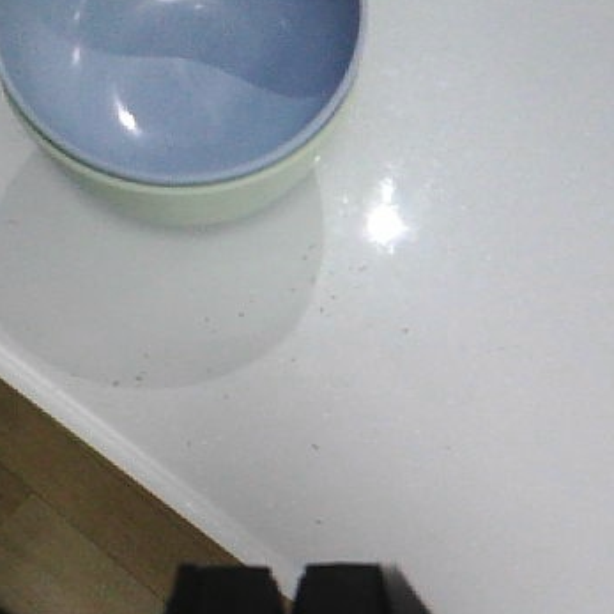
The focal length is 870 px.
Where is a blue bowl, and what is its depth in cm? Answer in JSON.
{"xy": [158, 87], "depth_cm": 36.4}
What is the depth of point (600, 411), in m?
0.337
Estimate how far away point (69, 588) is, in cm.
112.0
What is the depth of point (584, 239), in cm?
36.5
